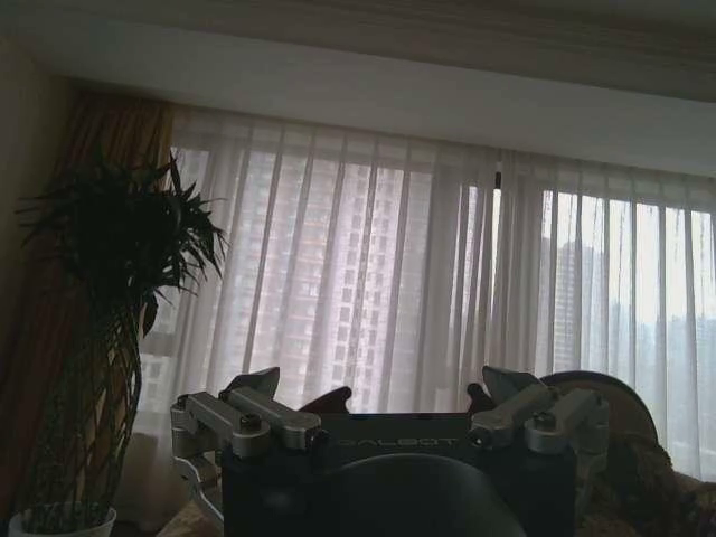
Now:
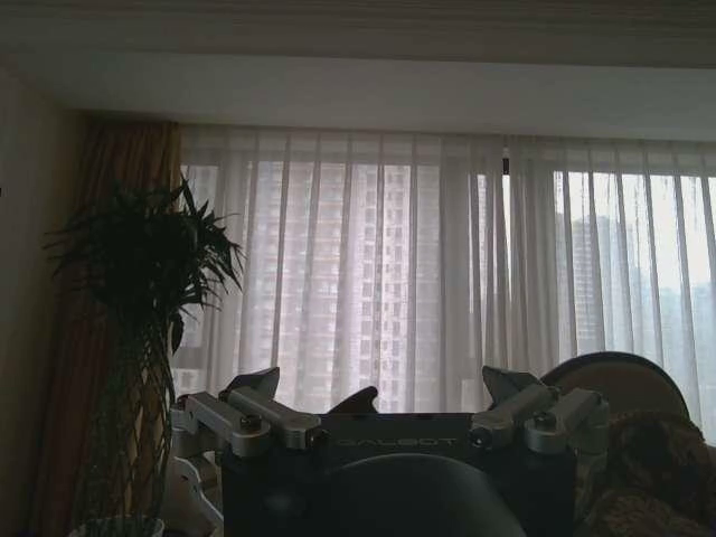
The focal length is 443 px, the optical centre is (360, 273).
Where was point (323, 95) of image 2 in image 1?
[324, 89]
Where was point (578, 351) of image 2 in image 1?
[554, 369]
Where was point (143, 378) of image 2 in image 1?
[109, 359]
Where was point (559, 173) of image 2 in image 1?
[550, 193]
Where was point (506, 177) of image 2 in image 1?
[497, 191]
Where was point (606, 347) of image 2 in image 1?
[582, 367]
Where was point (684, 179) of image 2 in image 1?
[668, 210]
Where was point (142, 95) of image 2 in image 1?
[137, 69]
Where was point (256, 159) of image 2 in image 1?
[249, 148]
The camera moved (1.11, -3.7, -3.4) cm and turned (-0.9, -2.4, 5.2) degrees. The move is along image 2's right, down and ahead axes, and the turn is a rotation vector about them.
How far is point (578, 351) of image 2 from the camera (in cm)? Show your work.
Same point in image 1: (554, 369)
Lens distortion: small
Corrected for the turn = (554, 369) rotated by (0.9, 2.4, -5.2) degrees = (584, 344)
Parallax in y = 344 - 351 = -7 px, too small to triangulate
Depth by eye ~ 247.6 cm
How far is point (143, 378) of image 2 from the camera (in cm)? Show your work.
Same point in image 1: (109, 359)
Lens distortion: small
Corrected for the turn = (109, 359) rotated by (0.9, 2.4, -5.2) degrees = (142, 371)
Parallax in y = 371 - 378 = -7 px, too small to triangulate
Depth by eye ~ 187.0 cm
